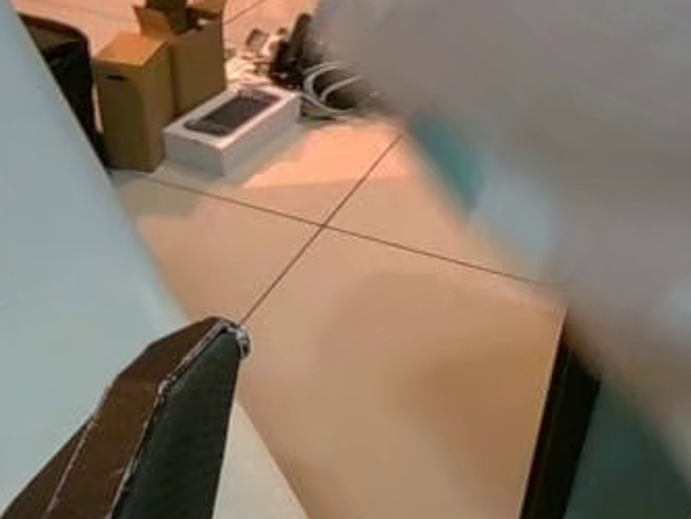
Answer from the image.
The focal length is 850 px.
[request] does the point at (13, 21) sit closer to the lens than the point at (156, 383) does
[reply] No.
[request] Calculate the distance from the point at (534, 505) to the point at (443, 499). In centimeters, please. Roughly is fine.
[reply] 20 centimeters.
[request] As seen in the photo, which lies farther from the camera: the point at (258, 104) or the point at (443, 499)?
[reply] The point at (258, 104).
